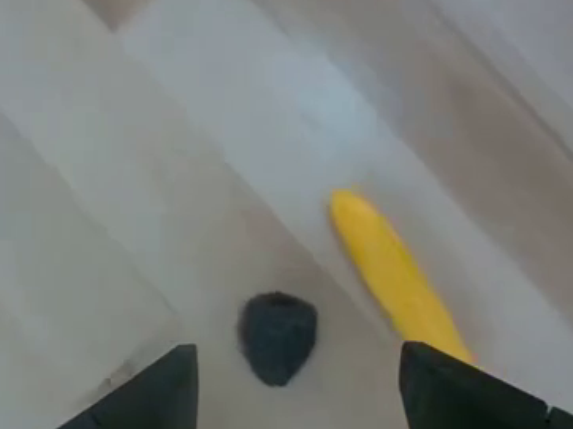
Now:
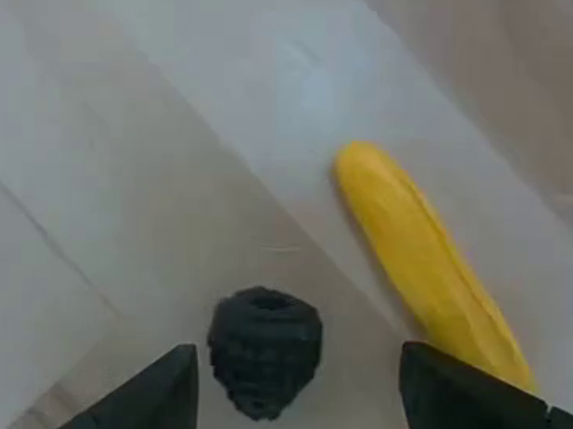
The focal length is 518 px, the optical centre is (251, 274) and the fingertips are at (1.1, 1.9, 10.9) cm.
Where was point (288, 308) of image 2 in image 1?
[295, 306]
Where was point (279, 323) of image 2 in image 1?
[287, 317]
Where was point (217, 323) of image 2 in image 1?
[243, 317]
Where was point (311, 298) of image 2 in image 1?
[311, 299]
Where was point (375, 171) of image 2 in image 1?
[359, 212]
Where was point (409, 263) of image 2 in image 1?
[382, 276]
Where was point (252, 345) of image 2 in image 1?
[268, 332]
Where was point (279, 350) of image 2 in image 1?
[287, 336]
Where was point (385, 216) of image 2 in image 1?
[365, 243]
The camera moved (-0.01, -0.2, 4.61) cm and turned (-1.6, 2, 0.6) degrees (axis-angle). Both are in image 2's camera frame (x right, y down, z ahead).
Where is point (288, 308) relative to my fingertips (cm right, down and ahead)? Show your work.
In image 1: (295, 306)
Lens distortion: small
With the camera's turn undone = (295, 306) rotated by (1.6, -2, -0.6) degrees = (277, 291)
Parallax in y = 291 - 308 = -17 px
Pixels from centre = 291 - 274 = 17 px
Depth = (focal length * move down - pixels from centre * move ahead) / parallax = (518 * (-0.2) - 17 * 4.61) / (-17) = (-103.6 - 78.37) / (-17) = -181.97 / (-17) = 10.7 cm
Right of the camera = (x - centre x) * depth / focal length = (288 - 251) * 10.7 / 518 = 0.8 cm
Down from the camera = (y - centre y) * depth / focal length = (308 - 274) * 10.7 / 518 = 0.7 cm
From the fingertips = (right, down, depth) - fingertips = (0.8, 0.7, 10.7) - (1.1, 1.9, 10.9) = (-0.3, -1.2, -0.2) cm
Between the fingers? maybe
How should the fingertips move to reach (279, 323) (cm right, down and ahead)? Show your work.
In image 1: (287, 317)
Lens distortion: small
With the camera's turn undone = (287, 317) rotated by (1.6, -2, -0.6) degrees = (269, 302)
Parallax in y = 302 - 323 = -21 px
Pixels from centre = 302 - 274 = 28 px
Depth = (focal length * move down - pixels from centre * move ahead) / parallax = (518 * (-0.2) - 28 * 4.61) / (-21) = (-103.6 - 129.08) / (-21) = -232.68 / (-21) = 11.1 cm
Right of the camera = (x - centre x) * depth / focal length = (279 - 251) * 11.1 / 518 = 0.6 cm
Down from the camera = (y - centre y) * depth / focal length = (323 - 274) * 11.1 / 518 = 1.1 cm
From the fingertips = (right, down, depth) - fingertips = (0.6, 1.1, 11.1) - (1.1, 1.9, 10.9) = (-0.5, -0.8, 0.2) cm
Between the fingers? yes
